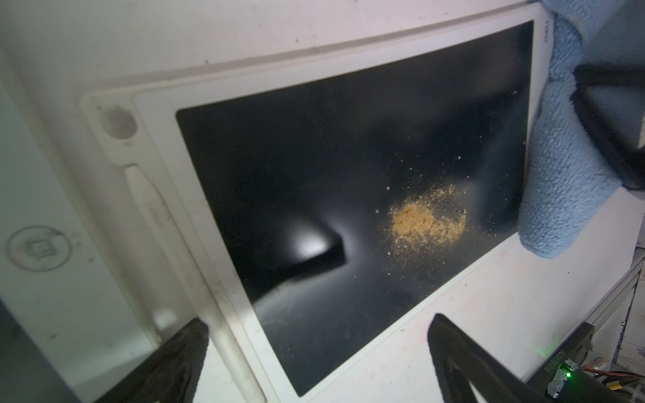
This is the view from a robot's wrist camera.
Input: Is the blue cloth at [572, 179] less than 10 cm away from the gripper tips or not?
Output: No
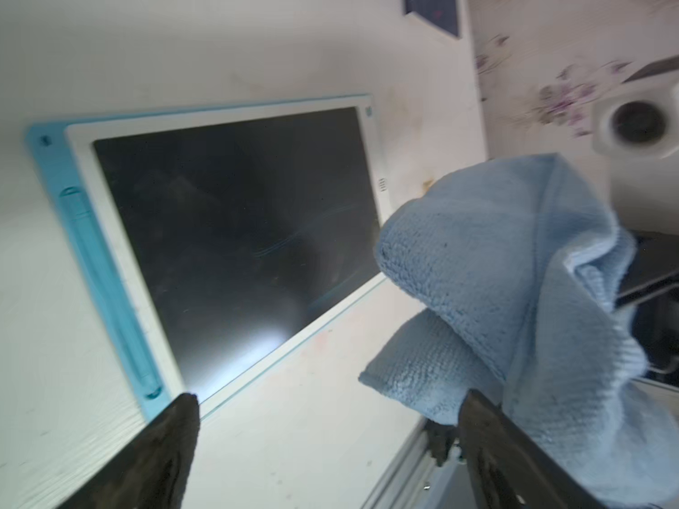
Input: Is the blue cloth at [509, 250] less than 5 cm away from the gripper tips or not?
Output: No
